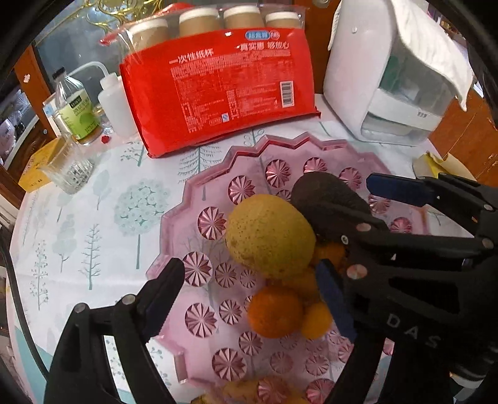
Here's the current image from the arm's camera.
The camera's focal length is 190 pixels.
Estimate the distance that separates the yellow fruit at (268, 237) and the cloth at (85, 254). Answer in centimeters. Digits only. 25.0
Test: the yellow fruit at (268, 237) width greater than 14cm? no
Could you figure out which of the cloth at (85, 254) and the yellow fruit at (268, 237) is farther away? cloth
